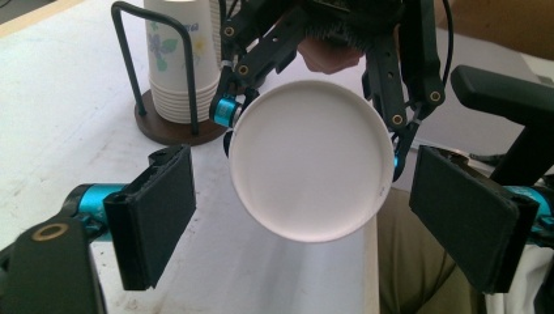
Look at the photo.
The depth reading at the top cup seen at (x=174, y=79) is 0.262 m.
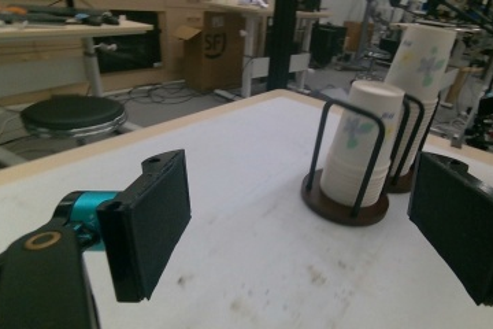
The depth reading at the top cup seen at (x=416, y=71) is 0.343 m.
